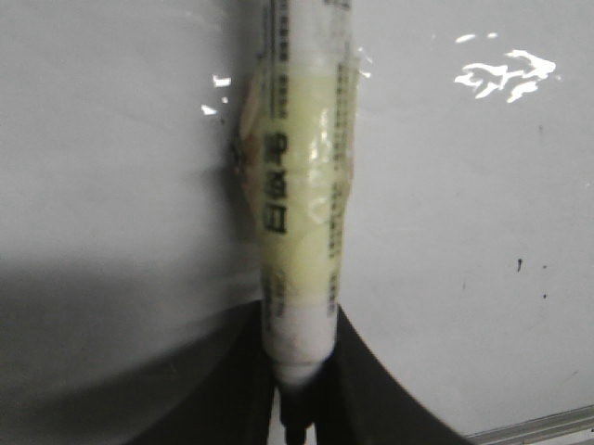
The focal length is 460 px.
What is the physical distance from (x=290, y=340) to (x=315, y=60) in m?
0.05

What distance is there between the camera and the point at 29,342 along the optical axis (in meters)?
0.10

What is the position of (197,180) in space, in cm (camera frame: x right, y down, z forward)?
(-2.1, -0.5, 9.6)

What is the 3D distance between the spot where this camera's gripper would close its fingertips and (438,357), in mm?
44

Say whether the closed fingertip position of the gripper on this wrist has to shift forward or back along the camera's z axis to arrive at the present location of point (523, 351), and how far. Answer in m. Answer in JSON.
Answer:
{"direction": "forward", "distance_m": 0.023}

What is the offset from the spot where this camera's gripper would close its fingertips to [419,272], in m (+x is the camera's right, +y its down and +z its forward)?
(0.032, -0.016, 0.002)

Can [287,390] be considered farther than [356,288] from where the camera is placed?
No

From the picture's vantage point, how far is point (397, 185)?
108 millimetres

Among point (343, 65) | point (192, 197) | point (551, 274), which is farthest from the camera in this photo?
point (551, 274)

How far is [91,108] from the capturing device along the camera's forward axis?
87 millimetres

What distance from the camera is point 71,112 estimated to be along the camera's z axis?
0.282ft

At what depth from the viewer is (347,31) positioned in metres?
0.07

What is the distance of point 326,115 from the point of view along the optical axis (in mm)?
74

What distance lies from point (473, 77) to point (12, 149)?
9.6 cm

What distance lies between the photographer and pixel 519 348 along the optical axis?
13.8 cm

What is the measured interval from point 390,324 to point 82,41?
96 millimetres

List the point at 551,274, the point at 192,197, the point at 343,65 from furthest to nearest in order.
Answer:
1. the point at 551,274
2. the point at 192,197
3. the point at 343,65

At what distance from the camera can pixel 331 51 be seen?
7.2cm

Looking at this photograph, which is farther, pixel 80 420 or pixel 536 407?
pixel 536 407

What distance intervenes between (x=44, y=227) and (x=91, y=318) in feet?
0.07

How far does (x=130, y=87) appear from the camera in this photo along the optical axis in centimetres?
8.7

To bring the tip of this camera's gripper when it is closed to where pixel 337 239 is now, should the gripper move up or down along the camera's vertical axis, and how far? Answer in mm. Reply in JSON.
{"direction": "up", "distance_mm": 27}

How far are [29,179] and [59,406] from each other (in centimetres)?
5.4

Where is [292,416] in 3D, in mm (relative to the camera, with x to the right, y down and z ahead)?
(-1, 43, 92)

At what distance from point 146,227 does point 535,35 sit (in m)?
0.10

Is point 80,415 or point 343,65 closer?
point 343,65

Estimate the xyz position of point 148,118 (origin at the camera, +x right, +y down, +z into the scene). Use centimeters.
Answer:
(-2.9, -1.7, 9.0)
